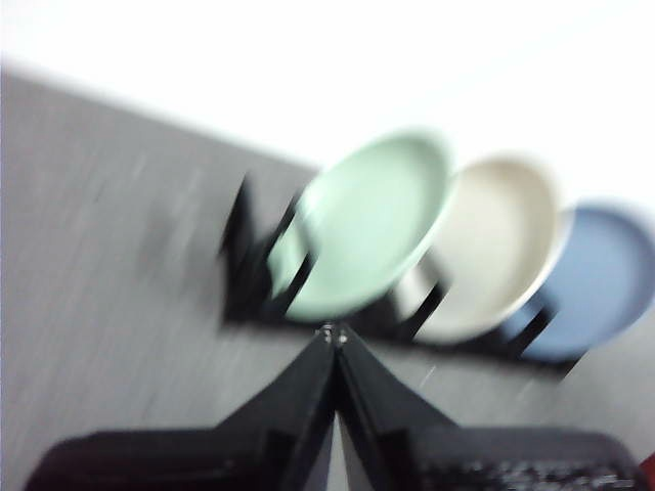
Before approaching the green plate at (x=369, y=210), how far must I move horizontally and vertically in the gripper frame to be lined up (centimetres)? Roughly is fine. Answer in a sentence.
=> Aligning the claw with the green plate at (x=369, y=210) in the tool frame takes 3 centimetres to the right and 5 centimetres down.
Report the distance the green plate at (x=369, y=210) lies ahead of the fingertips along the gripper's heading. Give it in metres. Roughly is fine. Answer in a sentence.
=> In the pointing direction, the distance still to close between the jaws and the green plate at (x=369, y=210) is 0.32 metres.
